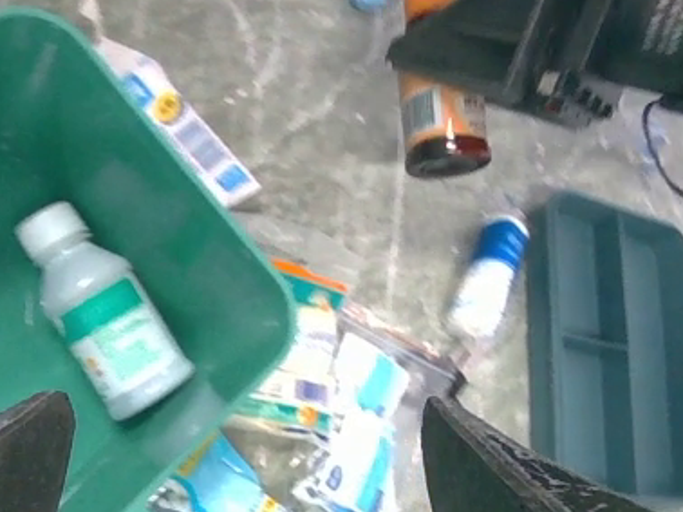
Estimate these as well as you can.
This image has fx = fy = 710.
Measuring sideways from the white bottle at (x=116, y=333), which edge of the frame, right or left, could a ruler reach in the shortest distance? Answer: left
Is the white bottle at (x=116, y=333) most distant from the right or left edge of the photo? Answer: right
